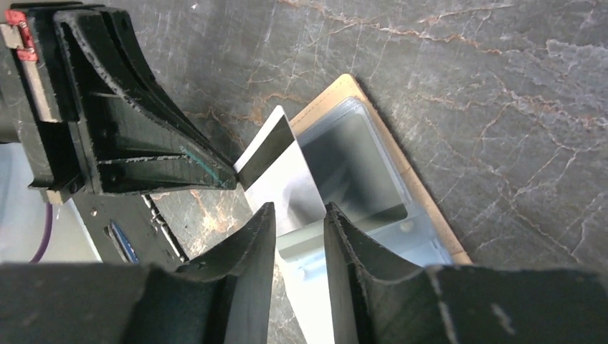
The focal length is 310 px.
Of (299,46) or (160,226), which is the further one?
(160,226)

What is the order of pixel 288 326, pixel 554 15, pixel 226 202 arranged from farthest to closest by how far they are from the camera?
1. pixel 226 202
2. pixel 288 326
3. pixel 554 15

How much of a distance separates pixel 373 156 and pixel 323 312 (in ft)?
0.312

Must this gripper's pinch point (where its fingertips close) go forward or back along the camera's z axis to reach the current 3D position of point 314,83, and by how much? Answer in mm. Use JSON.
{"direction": "forward", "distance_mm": 27}

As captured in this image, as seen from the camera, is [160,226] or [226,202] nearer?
[226,202]

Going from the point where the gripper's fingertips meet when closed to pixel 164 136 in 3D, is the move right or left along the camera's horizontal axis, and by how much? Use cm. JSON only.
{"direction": "left", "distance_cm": 7.7}

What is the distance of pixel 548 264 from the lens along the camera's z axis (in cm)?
12.1

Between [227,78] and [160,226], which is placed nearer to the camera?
[227,78]

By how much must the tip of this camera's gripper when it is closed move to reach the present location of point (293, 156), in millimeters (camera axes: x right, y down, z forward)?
(-3, -26, 23)

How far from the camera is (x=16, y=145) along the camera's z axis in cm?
49.3

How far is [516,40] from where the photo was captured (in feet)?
0.402

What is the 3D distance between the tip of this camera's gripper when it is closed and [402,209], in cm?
4.9

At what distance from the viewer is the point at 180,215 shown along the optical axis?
0.258m

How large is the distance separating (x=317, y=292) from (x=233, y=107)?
133 mm

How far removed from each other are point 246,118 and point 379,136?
96 millimetres

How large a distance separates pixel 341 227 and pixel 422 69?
0.283 ft

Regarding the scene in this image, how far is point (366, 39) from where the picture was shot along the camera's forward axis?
15.8cm

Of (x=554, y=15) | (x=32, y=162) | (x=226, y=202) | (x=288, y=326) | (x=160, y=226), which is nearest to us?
(x=554, y=15)

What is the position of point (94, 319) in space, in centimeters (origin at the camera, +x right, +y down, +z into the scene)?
(-2.1, 1.5, 3.1)

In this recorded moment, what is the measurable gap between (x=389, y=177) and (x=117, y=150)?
153 mm

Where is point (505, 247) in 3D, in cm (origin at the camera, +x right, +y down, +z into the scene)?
(8.5, 3.1, 12.9)

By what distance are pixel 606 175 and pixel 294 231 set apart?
137 mm

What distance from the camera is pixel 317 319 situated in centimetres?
18.1

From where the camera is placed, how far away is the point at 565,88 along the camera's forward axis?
0.378ft

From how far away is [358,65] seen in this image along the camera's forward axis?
6.33 inches

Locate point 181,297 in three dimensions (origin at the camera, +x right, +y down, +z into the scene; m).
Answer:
(-0.016, 0.017, 0.042)

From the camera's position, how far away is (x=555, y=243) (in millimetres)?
120
